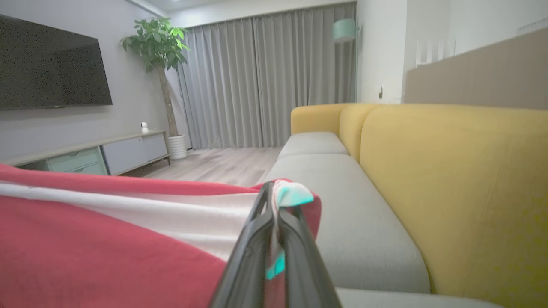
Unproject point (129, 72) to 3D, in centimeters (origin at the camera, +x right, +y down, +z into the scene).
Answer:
(-187.6, -128.1, 266.7)

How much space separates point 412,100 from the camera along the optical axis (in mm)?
1365

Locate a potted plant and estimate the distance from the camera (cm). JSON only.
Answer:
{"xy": [158, 47], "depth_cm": 276.7}

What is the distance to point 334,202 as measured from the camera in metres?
0.763

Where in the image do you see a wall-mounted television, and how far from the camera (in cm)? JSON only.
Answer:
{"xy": [47, 64], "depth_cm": 172.9}

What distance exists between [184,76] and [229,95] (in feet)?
2.935

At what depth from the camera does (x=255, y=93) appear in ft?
11.818

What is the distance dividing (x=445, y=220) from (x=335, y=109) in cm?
232.2

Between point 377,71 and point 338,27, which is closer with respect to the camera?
point 377,71

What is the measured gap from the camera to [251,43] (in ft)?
11.125

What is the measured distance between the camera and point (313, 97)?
11.410 ft

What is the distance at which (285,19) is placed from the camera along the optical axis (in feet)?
10.557

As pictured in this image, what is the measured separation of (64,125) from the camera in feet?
6.383

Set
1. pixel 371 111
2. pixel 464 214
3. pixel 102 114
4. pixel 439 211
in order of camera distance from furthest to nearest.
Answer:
1. pixel 102 114
2. pixel 371 111
3. pixel 439 211
4. pixel 464 214

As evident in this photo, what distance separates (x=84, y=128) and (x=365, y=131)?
2.692m

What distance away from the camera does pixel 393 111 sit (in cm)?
99.4

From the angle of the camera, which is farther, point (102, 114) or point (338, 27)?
point (338, 27)

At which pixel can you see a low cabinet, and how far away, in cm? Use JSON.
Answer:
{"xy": [107, 154], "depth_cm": 204.4}

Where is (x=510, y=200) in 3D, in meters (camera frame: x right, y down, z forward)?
(0.430, 0.055, 0.363)

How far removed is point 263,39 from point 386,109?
2.962 m
